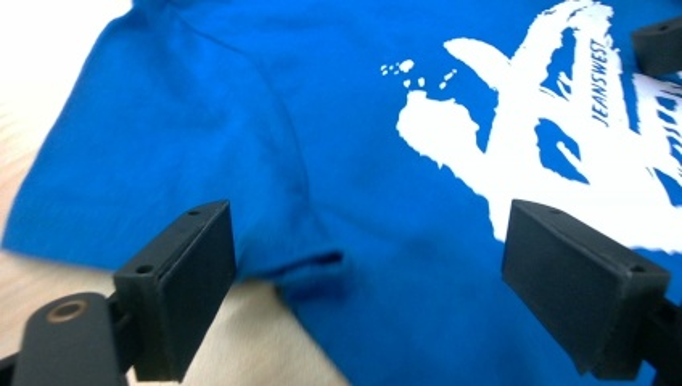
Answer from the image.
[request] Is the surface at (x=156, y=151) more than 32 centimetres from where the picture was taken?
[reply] No.
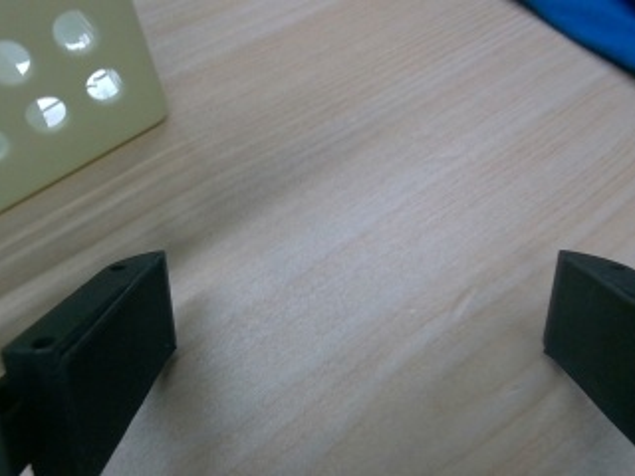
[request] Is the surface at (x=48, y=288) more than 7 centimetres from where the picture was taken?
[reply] Yes.
